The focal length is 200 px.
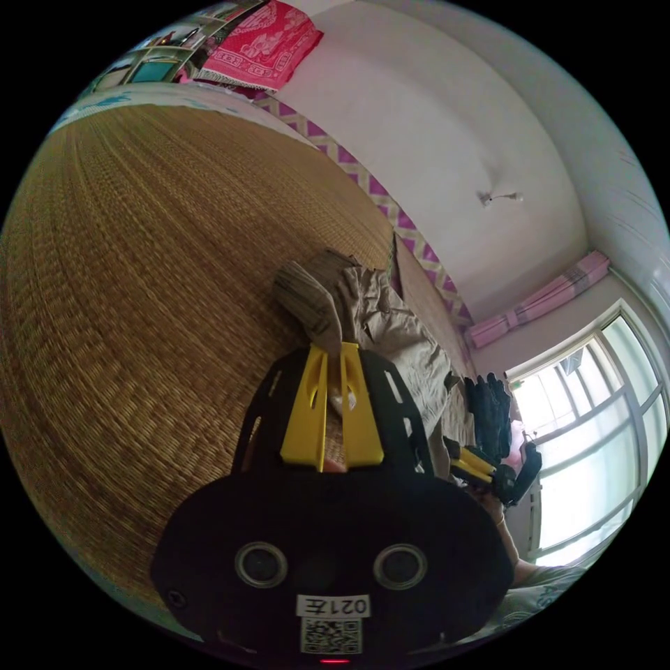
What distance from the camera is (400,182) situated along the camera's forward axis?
1452 mm

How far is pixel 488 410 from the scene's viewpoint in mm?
764

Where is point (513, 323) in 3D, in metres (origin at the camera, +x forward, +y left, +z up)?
(1.727, -2.003, 0.200)

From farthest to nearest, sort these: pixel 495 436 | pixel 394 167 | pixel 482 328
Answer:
pixel 482 328 > pixel 394 167 > pixel 495 436

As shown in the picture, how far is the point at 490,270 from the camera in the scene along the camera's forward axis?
1775mm

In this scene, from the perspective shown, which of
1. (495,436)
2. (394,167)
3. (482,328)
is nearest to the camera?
(495,436)

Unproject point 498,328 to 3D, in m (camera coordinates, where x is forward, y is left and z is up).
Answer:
(1.827, -1.840, 0.144)

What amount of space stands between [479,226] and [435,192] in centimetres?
58.7

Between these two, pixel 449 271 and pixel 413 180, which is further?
pixel 449 271

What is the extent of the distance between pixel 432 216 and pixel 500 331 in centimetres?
149.1

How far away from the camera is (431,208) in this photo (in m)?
1.55

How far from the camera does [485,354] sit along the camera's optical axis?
1919mm

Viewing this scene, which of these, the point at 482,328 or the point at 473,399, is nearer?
the point at 473,399

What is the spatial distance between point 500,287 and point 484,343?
2.394 feet

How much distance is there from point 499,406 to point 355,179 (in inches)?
82.66

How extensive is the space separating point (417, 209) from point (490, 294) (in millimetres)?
1371

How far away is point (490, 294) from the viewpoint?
1.96 metres

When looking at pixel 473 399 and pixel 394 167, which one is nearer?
pixel 473 399

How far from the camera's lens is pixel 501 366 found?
1.70m

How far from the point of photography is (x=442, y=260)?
1884 millimetres

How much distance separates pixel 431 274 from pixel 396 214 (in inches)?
30.24

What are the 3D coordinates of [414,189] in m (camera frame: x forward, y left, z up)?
(1.467, -0.723, 1.447)

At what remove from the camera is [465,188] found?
131.6 cm
